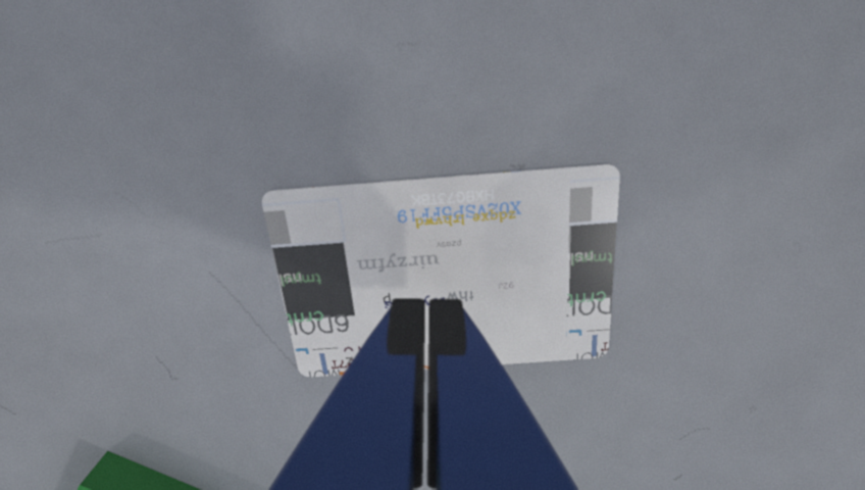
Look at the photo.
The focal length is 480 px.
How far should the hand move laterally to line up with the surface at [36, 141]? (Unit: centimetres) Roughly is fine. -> Left 9 cm.
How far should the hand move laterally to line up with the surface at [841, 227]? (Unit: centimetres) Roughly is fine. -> Right 10 cm.
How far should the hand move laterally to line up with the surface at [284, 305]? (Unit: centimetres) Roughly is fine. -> Left 4 cm.
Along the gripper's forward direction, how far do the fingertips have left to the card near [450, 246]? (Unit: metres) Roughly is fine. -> 0.02 m.
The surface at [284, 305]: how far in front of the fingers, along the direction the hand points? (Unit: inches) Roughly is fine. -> 1 in.
